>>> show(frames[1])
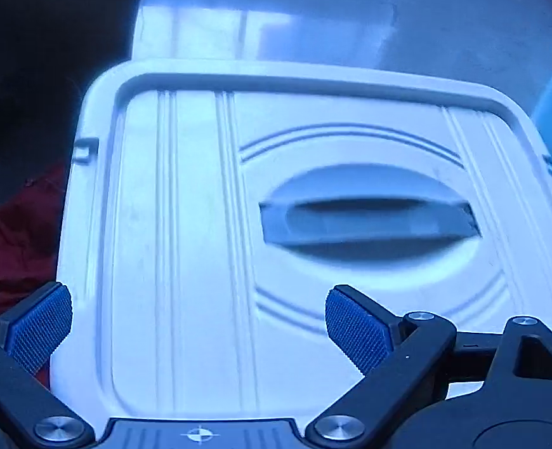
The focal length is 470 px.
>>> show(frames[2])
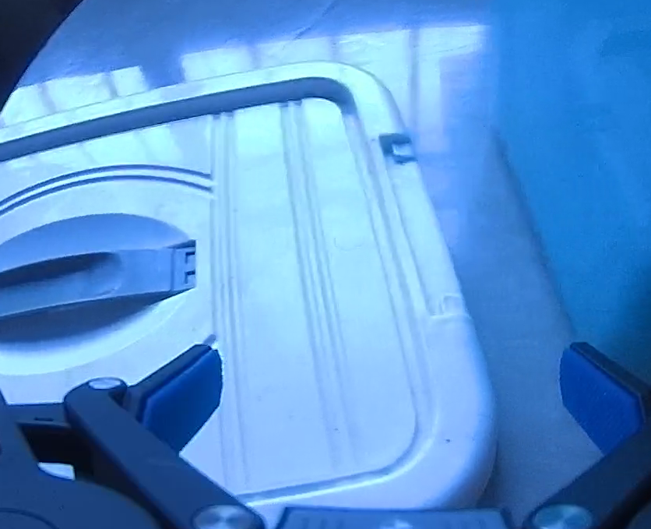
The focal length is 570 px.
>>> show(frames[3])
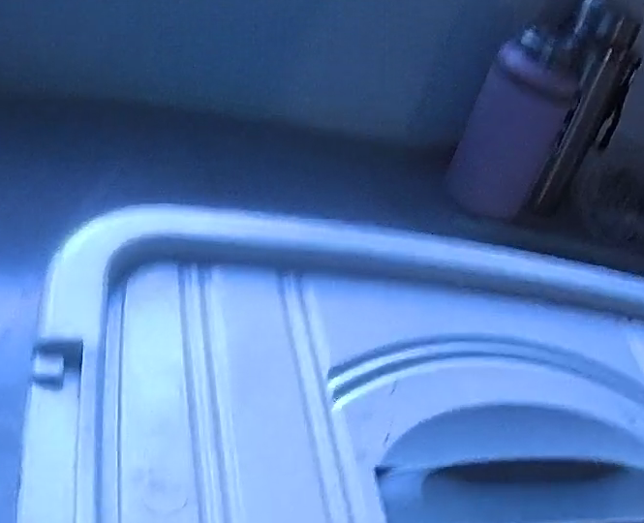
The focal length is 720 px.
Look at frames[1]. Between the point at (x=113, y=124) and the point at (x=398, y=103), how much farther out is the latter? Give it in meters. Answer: 0.062 m.
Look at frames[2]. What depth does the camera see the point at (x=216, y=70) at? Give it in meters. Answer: Maybe 0.327 m.
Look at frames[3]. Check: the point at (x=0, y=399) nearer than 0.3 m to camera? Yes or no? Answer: no
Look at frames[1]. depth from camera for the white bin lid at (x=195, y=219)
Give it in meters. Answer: It's about 0.209 m away.
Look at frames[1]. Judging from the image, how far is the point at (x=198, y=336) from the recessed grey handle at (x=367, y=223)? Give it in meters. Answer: Around 0.099 m.
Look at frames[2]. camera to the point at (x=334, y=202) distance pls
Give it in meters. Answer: Roughly 0.237 m from the viewpoint.
